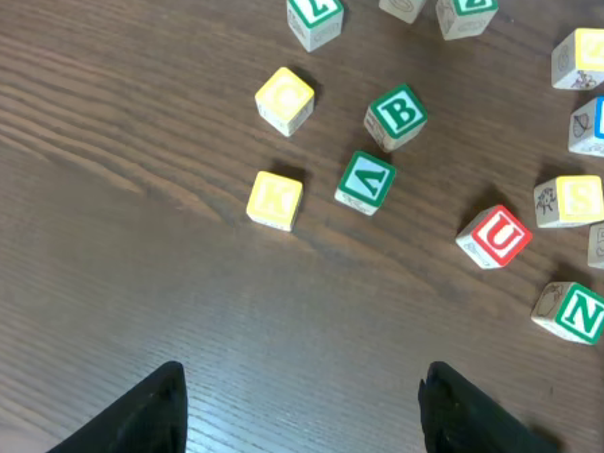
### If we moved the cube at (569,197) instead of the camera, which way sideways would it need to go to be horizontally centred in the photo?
left

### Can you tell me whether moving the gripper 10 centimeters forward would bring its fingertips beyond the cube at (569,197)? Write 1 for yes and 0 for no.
0

